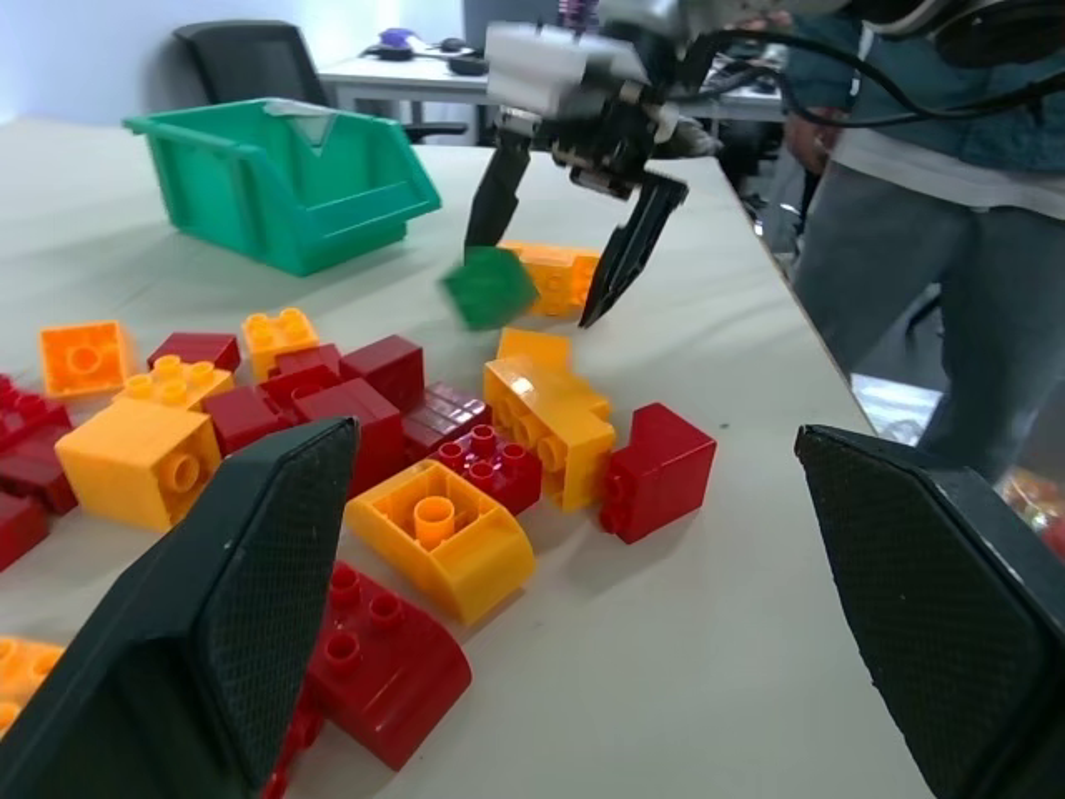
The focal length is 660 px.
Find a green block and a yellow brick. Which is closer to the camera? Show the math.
Green block: pixel (490, 287), depth ≈ 33.1 cm
Yellow brick: pixel (138, 461), depth ≈ 20.4 cm
Comparison: 20.4 < 33.1
Answer: yellow brick
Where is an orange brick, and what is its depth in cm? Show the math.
Pixel: (87, 358)
Edge pixels: (84, 325), (92, 393)
Size in pixels = √((92 - 84)² + (393 - 325)²) = 68 px
Real size ≈ 3.0 cm
Depth = focal length · real size / size in pixels = 660 · 3.0 / 68 = 29.1 cm
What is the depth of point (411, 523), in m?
0.211
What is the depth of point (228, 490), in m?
0.072
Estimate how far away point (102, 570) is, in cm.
20.9
